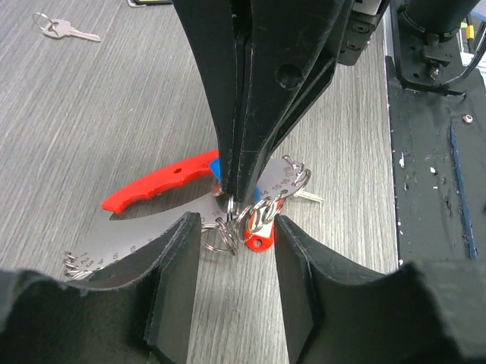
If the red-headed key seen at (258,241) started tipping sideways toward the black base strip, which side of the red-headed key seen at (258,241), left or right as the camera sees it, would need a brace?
Right.
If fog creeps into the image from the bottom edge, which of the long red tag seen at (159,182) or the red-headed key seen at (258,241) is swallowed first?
The red-headed key.
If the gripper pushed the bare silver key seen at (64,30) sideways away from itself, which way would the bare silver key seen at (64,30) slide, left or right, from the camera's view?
Left.
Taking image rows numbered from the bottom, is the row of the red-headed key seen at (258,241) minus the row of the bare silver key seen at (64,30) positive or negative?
Negative.
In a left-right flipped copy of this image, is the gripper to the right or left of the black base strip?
Right.
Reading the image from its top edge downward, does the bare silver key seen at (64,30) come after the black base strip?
No.
